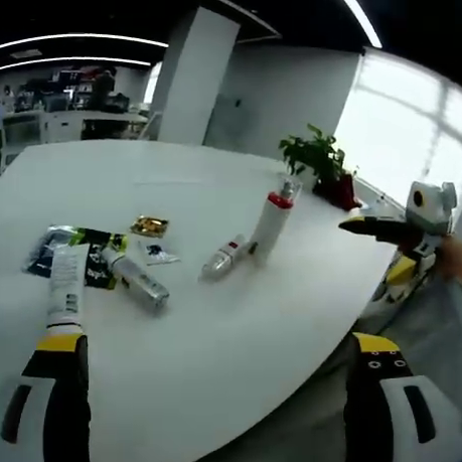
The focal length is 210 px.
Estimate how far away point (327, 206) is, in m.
0.915
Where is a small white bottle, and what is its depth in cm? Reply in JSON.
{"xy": [223, 260], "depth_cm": 32.7}
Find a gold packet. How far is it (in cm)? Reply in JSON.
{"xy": [151, 226], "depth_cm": 38.7}
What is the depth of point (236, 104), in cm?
304.4
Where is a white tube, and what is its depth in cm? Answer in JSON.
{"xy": [66, 288], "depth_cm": 19.6}
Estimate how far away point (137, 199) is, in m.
0.461
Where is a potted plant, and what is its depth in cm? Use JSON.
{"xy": [319, 161], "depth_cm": 91.4}
